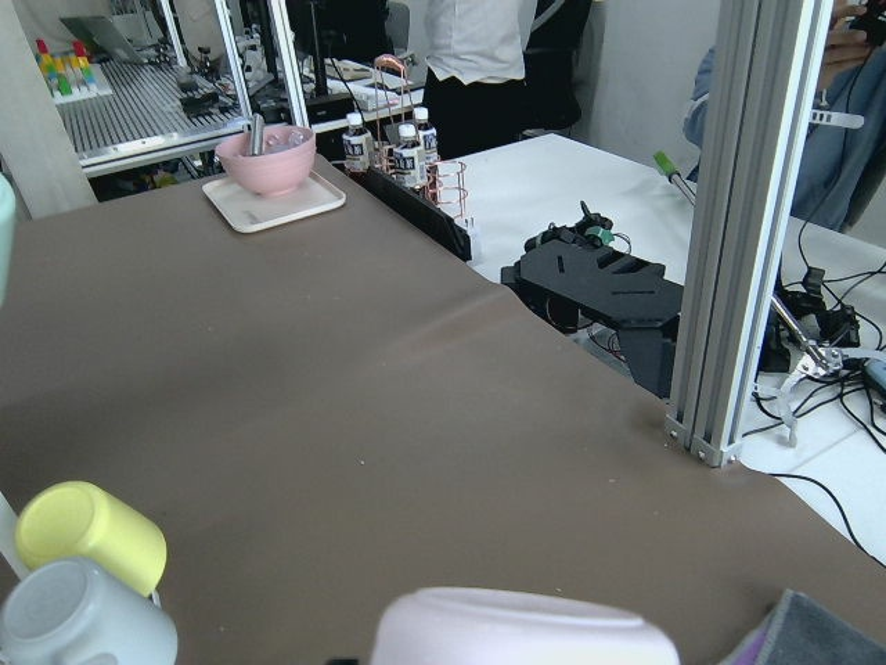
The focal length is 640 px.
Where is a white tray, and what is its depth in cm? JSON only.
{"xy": [251, 214], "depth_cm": 122.1}
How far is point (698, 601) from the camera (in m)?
0.478
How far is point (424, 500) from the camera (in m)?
0.586
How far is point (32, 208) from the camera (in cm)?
179.4
